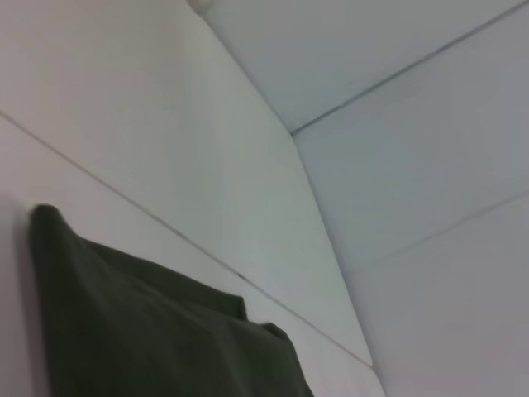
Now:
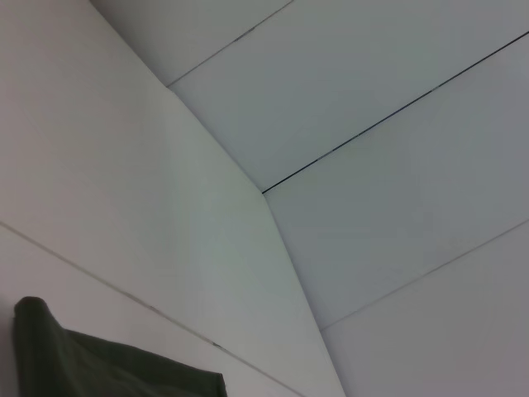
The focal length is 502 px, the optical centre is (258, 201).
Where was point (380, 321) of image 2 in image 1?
[405, 268]
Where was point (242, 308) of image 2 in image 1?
[266, 243]
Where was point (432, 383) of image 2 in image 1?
[455, 331]
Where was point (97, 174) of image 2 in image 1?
[123, 92]
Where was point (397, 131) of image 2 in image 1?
[437, 74]
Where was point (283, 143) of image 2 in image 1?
[315, 82]
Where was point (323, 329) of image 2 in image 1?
[346, 273]
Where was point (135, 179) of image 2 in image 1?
[162, 102]
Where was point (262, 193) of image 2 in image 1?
[290, 133]
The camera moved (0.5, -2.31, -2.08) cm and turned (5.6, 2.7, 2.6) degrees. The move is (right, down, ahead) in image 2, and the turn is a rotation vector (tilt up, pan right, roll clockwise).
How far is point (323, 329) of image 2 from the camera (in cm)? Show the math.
Same point in image 1: (346, 273)
Lens distortion: small
With the camera's turn undone = (346, 273) rotated by (-5.6, -2.7, -2.6) degrees = (328, 320)
Disparity in y = 320 − 329 = -9 px, too small to triangulate
Estimated depth ≈ 102.0 cm
